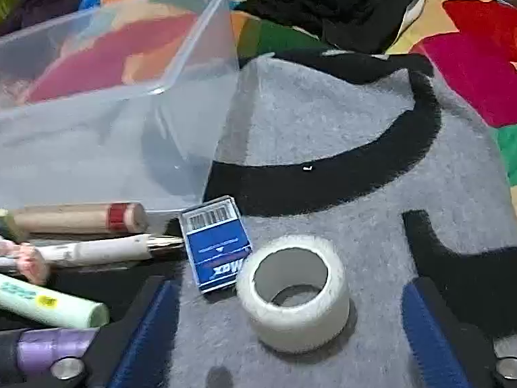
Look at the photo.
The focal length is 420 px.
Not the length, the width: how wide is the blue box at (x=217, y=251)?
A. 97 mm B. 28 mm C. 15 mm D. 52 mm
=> B
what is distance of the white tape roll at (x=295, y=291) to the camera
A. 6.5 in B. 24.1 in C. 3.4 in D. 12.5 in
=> A
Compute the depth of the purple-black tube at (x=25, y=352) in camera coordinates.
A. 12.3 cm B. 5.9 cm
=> A
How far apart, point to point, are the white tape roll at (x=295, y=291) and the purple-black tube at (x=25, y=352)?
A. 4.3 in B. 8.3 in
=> A
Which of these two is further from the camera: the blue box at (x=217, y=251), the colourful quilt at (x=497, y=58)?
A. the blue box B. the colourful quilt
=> B
